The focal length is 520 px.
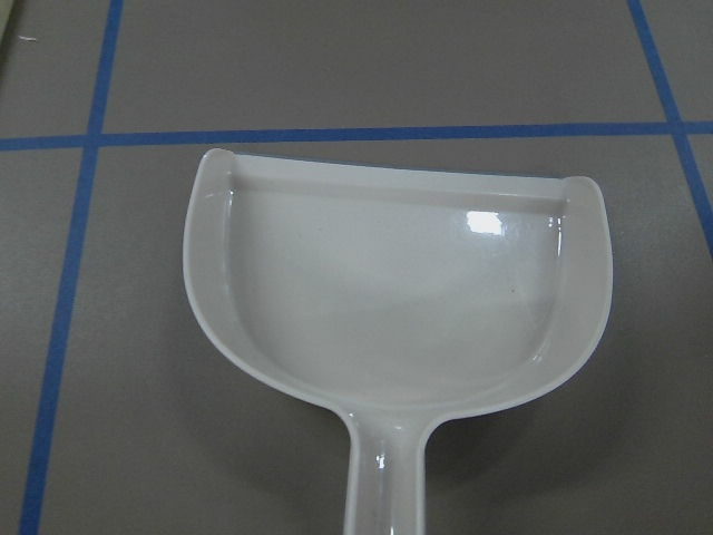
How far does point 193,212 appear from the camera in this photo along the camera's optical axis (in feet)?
0.945

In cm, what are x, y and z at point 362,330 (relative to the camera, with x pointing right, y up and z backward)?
(0.3, -3.3, -28.9)

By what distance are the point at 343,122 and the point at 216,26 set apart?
129mm

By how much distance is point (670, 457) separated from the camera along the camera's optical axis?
0.897 ft

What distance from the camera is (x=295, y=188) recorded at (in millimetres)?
317

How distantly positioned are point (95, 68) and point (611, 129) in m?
0.364

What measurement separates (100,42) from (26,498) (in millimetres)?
307

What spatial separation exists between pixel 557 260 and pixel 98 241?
0.278 metres

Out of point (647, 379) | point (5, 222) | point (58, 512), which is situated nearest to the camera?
point (58, 512)

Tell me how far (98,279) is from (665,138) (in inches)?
14.86

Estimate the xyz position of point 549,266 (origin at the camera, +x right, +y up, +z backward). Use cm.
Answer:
(11.3, 0.2, -30.4)

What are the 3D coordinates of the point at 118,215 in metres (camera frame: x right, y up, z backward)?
(-0.150, 0.034, -0.325)

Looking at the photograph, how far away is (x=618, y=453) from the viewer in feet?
0.899

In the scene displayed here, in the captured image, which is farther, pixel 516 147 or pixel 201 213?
pixel 516 147

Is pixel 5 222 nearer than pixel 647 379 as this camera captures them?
No

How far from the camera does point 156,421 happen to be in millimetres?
279

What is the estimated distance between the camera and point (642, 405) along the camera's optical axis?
0.283 metres

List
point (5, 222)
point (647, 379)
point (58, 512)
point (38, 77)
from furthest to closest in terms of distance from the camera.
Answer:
point (38, 77), point (5, 222), point (647, 379), point (58, 512)

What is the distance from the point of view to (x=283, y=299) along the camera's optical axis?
0.294 metres

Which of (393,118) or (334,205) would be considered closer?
(334,205)

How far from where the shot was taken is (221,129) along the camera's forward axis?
1.149 feet

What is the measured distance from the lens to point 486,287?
0.299 m

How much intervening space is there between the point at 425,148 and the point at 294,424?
7.61 inches
